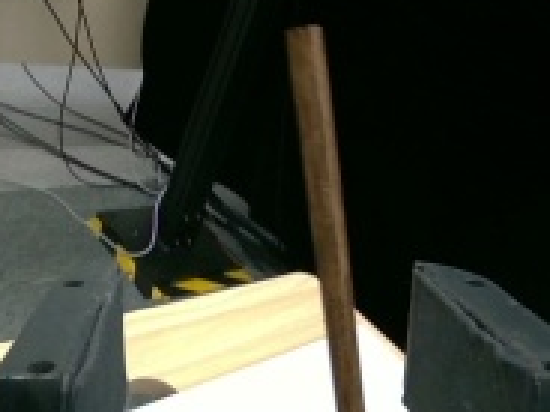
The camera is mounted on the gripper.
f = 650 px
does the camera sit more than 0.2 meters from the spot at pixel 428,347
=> Nope
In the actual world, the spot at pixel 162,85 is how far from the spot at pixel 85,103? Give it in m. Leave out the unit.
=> 0.79
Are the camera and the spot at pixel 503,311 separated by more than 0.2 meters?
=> Nope
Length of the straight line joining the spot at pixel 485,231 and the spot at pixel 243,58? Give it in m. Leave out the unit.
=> 0.62
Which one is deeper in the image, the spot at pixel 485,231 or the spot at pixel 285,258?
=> spot at pixel 285,258
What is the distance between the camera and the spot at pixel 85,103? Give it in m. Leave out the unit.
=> 2.34
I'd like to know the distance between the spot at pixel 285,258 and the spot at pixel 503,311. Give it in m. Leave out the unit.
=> 1.56
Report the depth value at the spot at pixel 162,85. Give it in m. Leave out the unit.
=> 1.66
